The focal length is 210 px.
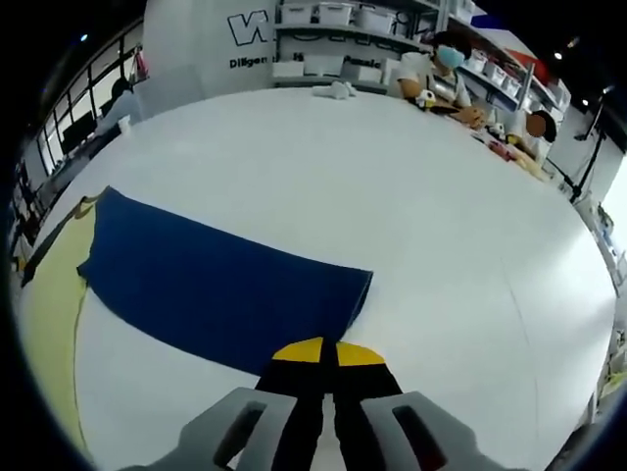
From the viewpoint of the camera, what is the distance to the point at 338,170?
0.246 m

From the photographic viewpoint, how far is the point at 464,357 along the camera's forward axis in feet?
0.378

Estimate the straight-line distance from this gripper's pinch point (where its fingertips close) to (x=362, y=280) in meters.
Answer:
0.038

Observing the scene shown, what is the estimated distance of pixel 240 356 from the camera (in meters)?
0.107

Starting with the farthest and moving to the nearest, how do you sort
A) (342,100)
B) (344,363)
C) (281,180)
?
(342,100)
(281,180)
(344,363)

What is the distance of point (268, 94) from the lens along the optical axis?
581mm

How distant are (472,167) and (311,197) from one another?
357mm

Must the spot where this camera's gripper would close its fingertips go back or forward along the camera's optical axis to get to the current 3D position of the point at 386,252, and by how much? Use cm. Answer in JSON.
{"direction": "forward", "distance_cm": 4.4}

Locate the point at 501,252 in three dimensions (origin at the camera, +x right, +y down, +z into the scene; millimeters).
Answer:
(211, 7, 186)

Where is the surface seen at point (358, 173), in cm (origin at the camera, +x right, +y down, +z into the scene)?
(3.9, -9.2, 24.6)

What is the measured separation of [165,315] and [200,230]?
76mm

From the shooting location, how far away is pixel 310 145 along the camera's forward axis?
288 millimetres

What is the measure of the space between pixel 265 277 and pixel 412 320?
10.9 centimetres

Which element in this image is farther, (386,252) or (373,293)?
(386,252)

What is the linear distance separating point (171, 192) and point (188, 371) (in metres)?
0.215

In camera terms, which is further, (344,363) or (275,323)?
(275,323)

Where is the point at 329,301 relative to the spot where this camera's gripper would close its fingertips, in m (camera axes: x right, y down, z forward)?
(-0.009, -0.020, 0.003)

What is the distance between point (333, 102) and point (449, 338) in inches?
24.67

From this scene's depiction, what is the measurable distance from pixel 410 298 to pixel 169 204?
0.887 feet

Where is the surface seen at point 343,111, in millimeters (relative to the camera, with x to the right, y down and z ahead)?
(43, -341, 442)

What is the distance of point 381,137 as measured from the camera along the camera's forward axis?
339mm

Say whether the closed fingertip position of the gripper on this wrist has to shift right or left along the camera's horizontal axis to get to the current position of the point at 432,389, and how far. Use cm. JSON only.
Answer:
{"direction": "right", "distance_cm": 6.0}

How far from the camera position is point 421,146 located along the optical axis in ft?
1.118

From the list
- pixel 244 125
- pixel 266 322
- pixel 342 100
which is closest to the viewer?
pixel 266 322

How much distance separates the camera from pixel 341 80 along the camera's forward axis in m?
1.463

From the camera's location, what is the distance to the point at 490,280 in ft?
0.525

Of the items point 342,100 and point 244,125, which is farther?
point 342,100
